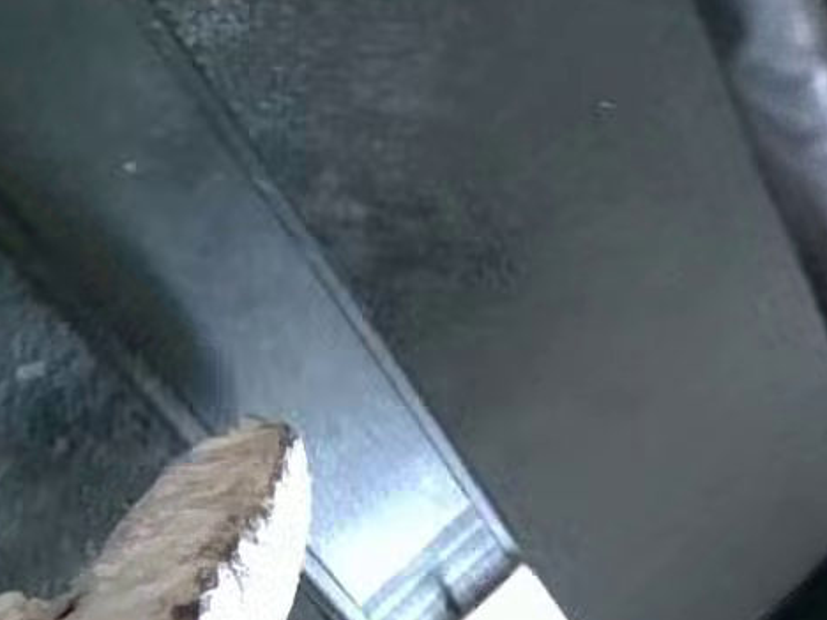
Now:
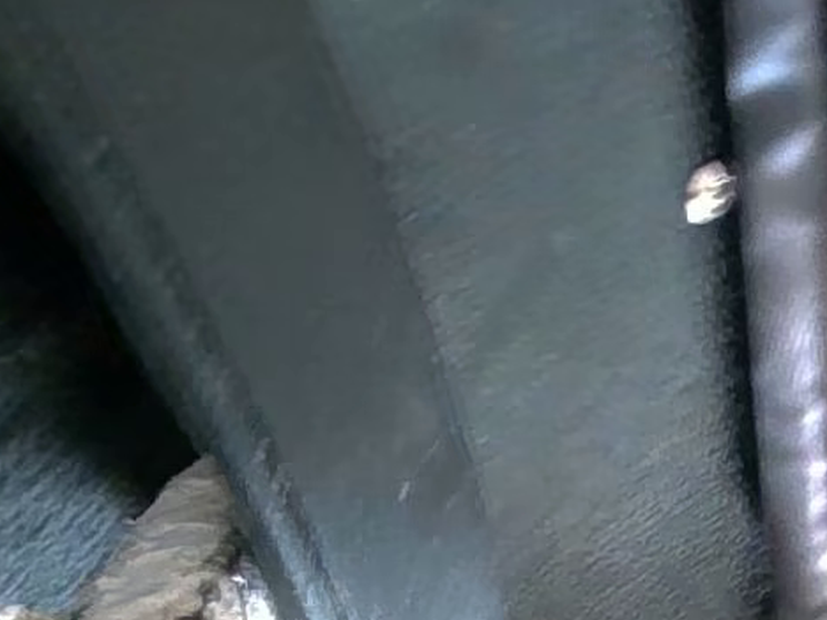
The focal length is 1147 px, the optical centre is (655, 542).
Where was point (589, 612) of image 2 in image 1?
[608, 291]
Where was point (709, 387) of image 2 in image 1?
[693, 30]
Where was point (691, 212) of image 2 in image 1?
out of view
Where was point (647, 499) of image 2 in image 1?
[647, 161]
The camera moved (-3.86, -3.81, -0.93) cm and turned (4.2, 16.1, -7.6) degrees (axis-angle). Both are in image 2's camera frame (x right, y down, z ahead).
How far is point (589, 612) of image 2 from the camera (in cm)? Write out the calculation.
Match in image 1: (608, 291)
Lens distortion: small
Without the rotation = (608, 291) rotated by (-4.2, -16.1, 7.6) degrees = (306, 342)
Parallax in x = 306 - 589 = -283 px
Pixels from centre = 306 - 655 = -349 px
Depth = (focal length * move right - pixels from centre * move ahead) / parallax = (1147 * (-3.86) - (-349) * (-0.93)) / (-283) = (-4427.42 - 324.57) / (-283) = -4751.99 / (-283) = 16.8 cm
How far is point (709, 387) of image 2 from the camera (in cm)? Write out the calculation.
Match in image 1: (693, 30)
Lens distortion: small
Without the rotation = (693, 30) rotated by (-4.2, -16.1, 7.6) degrees = (432, 106)
Parallax in y = 106 - 387 = -281 px
Pixels from centre = 106 - 542 = -436 px
Depth = (focal length * move down - pixels from centre * move ahead) / parallax = (1147 * (-3.81) - (-436) * (-0.93)) / (-281) = (-4370.07 - 405.48) / (-281) = -4775.55 / (-281) = 17.0 cm
